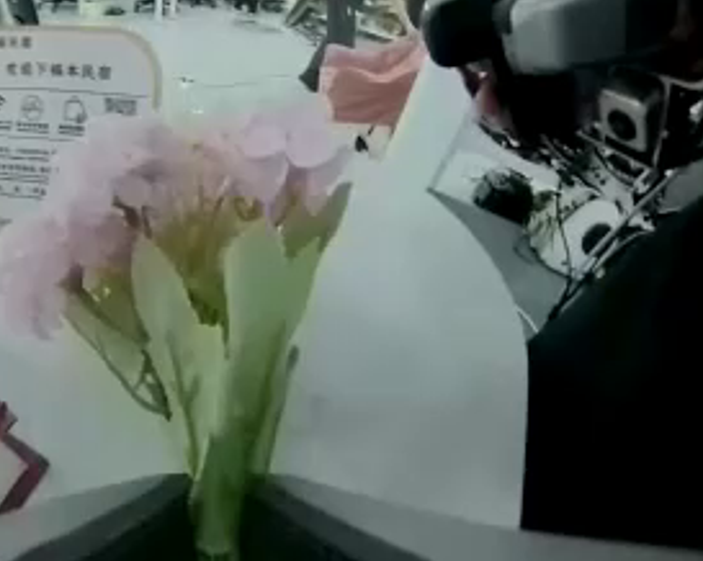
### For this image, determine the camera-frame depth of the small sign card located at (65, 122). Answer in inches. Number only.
6

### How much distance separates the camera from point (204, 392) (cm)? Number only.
9

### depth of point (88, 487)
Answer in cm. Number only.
12

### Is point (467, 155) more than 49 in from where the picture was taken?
yes

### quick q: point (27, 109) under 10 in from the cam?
yes

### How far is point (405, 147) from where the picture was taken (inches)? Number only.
76

